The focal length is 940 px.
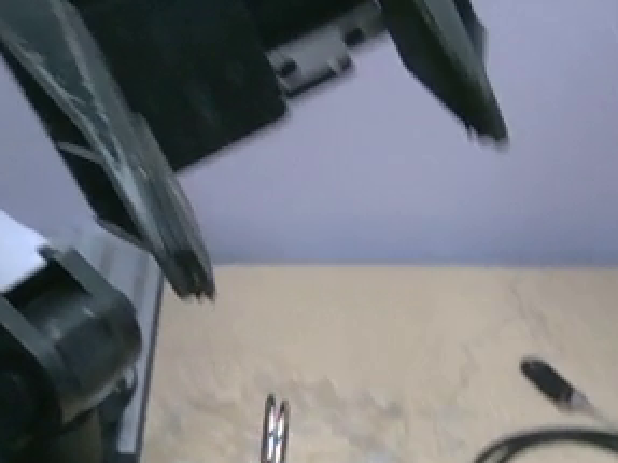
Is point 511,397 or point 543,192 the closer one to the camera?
point 511,397

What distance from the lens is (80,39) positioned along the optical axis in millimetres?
209

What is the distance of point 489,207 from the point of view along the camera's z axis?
0.80 metres

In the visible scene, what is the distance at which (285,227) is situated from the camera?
80.0 centimetres

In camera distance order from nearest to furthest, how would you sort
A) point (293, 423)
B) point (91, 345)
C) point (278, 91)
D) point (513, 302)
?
point (278, 91), point (91, 345), point (293, 423), point (513, 302)

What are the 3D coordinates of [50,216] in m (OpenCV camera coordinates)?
(-0.222, -0.012, 0.801)

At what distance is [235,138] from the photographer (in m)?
0.26

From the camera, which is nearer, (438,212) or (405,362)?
(405,362)

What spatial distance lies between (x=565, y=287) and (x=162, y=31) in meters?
0.59

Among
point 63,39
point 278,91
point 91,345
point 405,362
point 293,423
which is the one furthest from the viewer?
point 405,362

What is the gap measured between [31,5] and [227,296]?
21.45 inches

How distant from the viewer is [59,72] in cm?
20.3

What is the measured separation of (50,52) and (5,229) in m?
0.30

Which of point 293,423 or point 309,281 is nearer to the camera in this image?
point 293,423

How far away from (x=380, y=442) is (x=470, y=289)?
0.670ft

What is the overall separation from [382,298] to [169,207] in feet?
1.82

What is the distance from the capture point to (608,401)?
25.45 inches

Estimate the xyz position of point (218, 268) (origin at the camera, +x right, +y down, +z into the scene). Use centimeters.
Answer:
(-7.6, 3.1, 77.7)

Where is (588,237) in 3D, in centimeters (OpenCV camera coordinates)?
(24.2, 0.7, 81.9)

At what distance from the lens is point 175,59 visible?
0.804ft

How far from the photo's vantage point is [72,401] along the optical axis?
45.8 centimetres

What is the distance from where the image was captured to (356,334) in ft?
2.31

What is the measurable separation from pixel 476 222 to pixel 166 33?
594 millimetres
